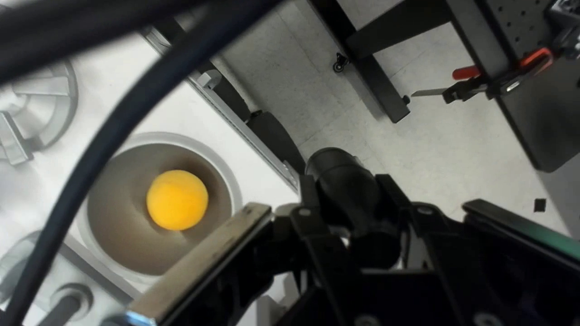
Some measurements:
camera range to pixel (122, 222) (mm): 345
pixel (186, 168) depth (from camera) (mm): 345
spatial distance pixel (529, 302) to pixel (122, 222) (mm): 347
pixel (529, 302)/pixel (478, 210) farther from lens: pixel (478, 210)
